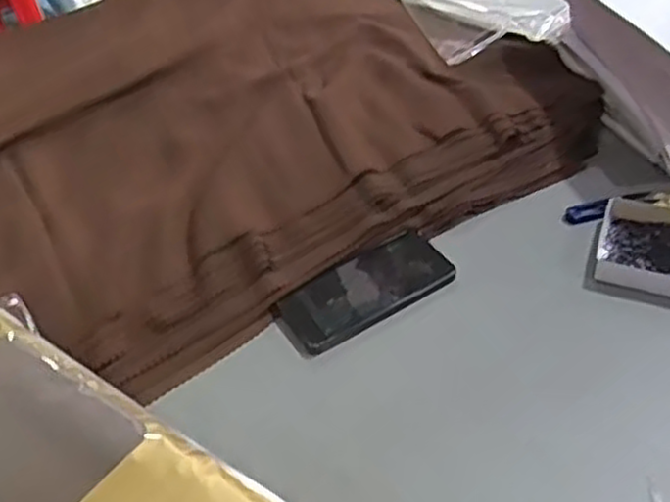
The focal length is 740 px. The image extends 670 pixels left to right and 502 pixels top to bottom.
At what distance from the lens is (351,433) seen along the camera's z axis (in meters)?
0.596

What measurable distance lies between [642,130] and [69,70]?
0.716 m

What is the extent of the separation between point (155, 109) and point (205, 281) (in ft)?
0.944

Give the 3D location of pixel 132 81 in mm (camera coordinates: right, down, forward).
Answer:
(-253, -214, 920)

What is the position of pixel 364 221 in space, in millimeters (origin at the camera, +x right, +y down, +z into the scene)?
(31, -30, 738)

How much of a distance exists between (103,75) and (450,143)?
45.9 centimetres

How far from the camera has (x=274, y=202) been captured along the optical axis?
2.447ft

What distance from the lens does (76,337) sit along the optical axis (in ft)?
2.132

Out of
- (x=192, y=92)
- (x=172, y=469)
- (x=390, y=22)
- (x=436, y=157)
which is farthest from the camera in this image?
(x=390, y=22)

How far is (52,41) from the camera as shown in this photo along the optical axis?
1.038 meters

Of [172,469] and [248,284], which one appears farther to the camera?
[248,284]

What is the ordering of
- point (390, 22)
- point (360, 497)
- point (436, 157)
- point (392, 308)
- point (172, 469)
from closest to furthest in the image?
point (172, 469)
point (360, 497)
point (392, 308)
point (436, 157)
point (390, 22)

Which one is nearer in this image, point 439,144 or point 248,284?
point 248,284

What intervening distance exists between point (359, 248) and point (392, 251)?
0.032m

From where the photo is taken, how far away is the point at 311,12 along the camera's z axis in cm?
102.3

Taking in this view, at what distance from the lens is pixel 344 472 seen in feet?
1.901

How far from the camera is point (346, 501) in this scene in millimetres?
570

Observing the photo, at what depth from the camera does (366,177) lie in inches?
29.75

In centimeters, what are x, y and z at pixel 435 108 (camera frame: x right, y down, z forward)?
(11.6, -16.5, 83.1)

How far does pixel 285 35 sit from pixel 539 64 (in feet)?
1.131

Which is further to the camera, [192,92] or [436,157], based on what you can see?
[192,92]

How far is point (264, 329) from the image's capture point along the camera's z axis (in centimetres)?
69.4

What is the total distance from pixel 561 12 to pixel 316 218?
18.01 inches
